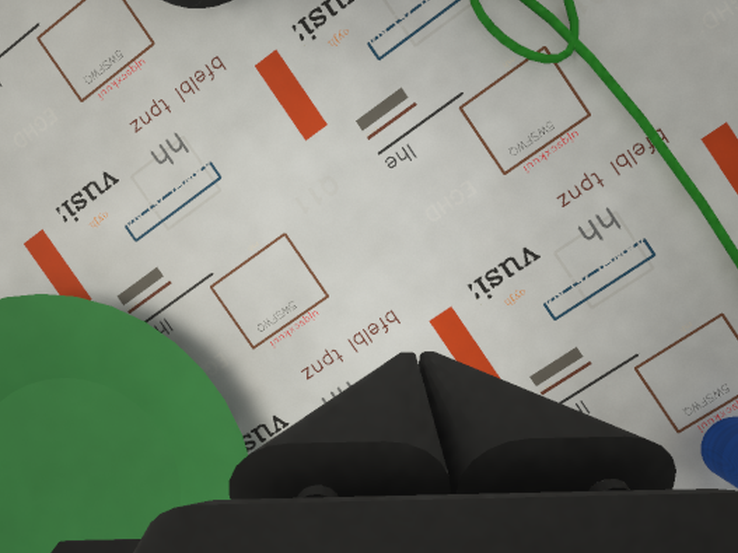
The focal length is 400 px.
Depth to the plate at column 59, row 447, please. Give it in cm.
22.3cm
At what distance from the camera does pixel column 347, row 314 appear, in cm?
21.1cm
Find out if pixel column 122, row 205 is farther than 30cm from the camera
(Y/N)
N
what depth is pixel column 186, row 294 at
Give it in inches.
8.6in
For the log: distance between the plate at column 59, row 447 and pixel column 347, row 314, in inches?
7.1in
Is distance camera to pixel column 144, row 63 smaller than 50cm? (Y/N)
Y
